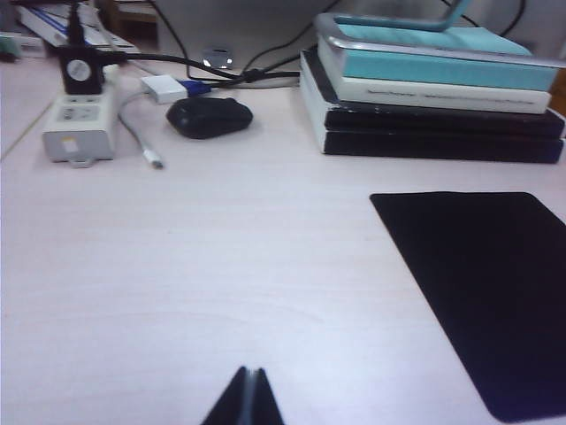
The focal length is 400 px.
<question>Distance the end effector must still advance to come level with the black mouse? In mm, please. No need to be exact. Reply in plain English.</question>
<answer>Roughly 357 mm.</answer>
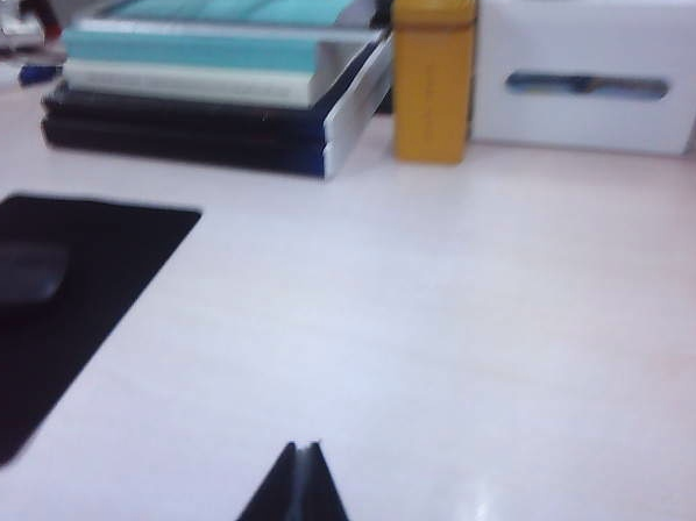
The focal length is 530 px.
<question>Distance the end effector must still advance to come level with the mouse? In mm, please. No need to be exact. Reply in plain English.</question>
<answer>Roughly 202 mm.</answer>
